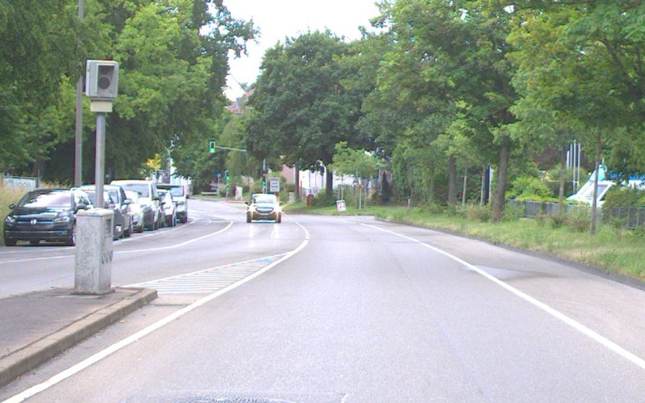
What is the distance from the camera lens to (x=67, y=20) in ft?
223

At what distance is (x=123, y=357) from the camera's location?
18.9 m

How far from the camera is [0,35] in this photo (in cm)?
6688

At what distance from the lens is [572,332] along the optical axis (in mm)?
22991
